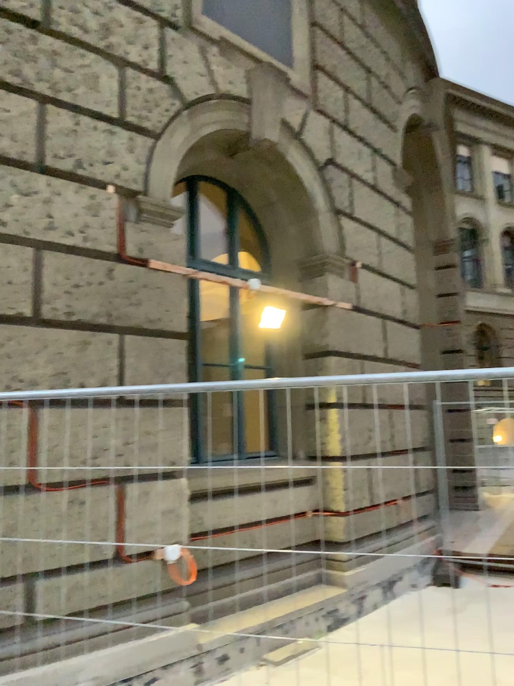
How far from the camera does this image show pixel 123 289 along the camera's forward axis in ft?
13.1

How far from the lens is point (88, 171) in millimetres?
3982

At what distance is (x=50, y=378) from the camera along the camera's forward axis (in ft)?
11.7

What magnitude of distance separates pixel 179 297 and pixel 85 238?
2.72ft

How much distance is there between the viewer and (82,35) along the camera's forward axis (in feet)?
13.4

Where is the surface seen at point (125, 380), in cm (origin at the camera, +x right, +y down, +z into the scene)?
(-89, 31, 390)

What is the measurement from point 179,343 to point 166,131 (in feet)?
5.47

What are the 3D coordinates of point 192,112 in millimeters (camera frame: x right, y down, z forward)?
(-521, -1838, 4699)

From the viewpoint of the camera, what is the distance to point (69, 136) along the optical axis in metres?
3.92

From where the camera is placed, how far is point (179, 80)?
463cm

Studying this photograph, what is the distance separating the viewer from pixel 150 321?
13.5 ft

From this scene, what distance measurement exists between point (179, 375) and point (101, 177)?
1540mm

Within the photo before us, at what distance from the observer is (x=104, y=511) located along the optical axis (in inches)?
141

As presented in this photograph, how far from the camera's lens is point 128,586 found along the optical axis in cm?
359

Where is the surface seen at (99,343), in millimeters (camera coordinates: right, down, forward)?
(-1054, 50, 3828)

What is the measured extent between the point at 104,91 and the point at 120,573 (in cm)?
332
